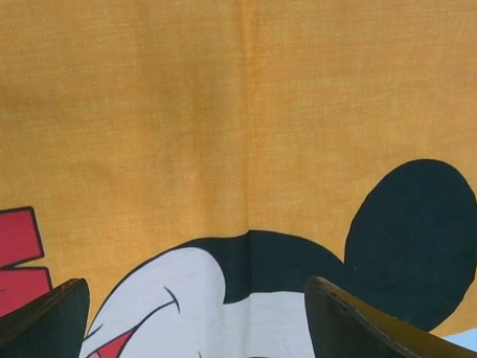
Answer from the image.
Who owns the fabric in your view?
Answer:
I can't tell from the photo who owns it.
Camera view: the cloth @ [166, 109] left or right of the gripper? Reply in plain English.
Answer:
To line up with the cloth @ [166, 109], the gripper must shift left.
With 20 centimetres more along my pointing direction, would I still be short of the cloth @ [166, 109]?
Answer:
No
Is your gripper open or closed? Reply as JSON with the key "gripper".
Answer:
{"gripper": "open"}
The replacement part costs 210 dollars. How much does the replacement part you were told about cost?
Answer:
The replacement part costs 210 dollars.
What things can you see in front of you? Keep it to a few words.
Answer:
Orange fabric with a cartoon print, dark gripper fingers
